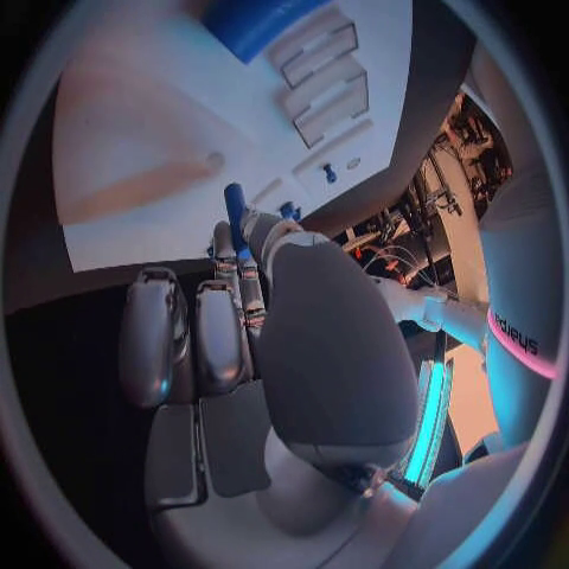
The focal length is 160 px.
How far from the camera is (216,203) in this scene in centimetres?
17.3

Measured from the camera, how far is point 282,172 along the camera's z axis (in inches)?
6.86

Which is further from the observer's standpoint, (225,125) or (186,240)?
(186,240)

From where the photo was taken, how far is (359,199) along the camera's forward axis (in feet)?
1.230

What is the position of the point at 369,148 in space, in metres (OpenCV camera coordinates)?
(0.127, -0.156, 0.175)

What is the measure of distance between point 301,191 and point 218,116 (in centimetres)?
16.1

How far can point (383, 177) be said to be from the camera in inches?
11.40

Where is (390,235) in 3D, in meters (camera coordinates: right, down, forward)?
(0.964, -0.344, 1.173)

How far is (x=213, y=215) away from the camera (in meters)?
0.192

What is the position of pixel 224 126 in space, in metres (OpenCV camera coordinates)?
(-0.042, -0.095, 0.092)

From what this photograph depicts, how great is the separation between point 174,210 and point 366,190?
39.4 centimetres

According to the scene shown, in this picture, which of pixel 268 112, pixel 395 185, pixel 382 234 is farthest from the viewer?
pixel 382 234

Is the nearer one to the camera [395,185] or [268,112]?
[268,112]

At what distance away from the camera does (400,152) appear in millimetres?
208

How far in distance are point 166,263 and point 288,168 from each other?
23.0 centimetres

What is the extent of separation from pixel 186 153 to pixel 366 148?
222 millimetres

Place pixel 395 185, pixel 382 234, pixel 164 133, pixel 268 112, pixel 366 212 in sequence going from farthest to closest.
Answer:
pixel 382 234 → pixel 366 212 → pixel 395 185 → pixel 268 112 → pixel 164 133

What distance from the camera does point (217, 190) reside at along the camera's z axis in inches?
6.04

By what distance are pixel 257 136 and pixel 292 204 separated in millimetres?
130

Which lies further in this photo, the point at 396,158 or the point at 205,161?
the point at 396,158

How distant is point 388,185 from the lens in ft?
1.140

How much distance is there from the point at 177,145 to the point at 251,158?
0.072 meters

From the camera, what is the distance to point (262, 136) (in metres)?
0.117
